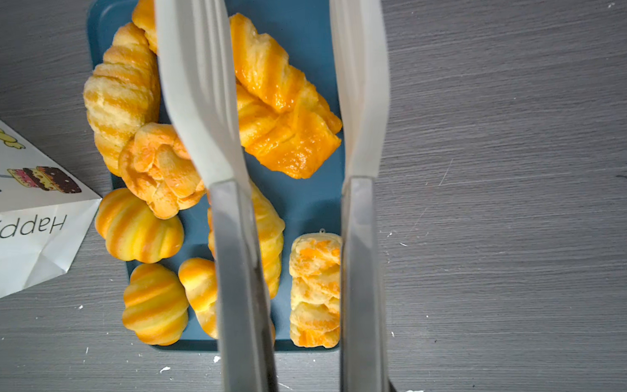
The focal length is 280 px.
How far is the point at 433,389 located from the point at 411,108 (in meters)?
0.29

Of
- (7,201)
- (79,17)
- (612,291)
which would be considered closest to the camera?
(7,201)

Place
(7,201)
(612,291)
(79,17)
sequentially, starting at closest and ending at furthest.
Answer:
(7,201) → (612,291) → (79,17)

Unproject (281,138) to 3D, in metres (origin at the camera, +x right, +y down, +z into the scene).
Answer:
(-0.031, -0.050, 0.270)

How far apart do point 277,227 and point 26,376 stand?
44.1cm

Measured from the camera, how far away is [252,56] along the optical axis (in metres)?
0.27

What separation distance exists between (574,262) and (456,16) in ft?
0.85

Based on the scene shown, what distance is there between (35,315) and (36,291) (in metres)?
0.03

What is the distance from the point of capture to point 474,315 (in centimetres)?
30.2

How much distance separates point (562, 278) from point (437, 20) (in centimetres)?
27.5

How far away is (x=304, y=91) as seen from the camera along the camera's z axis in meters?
0.27

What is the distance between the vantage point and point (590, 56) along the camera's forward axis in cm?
27.1

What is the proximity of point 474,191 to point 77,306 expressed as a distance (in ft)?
1.65

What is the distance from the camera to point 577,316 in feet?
0.95

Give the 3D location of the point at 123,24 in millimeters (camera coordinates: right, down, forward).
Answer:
(-204, -172, 317)

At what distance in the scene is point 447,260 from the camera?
30.1 cm

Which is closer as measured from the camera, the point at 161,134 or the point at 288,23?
the point at 161,134

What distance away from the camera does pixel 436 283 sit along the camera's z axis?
0.30 meters

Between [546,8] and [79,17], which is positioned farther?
[79,17]

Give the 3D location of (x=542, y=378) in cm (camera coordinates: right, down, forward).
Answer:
(25.1, 18.7, 29.8)

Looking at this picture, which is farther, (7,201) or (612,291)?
(612,291)

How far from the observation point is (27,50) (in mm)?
340

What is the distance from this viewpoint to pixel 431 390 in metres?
0.31
